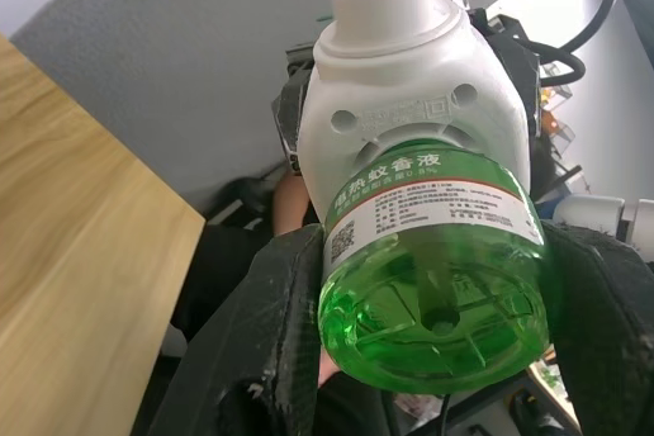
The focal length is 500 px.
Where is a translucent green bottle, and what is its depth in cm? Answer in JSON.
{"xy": [437, 271], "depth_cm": 7.8}
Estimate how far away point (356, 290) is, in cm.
7.8
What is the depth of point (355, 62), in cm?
10.1
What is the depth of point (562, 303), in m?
0.08
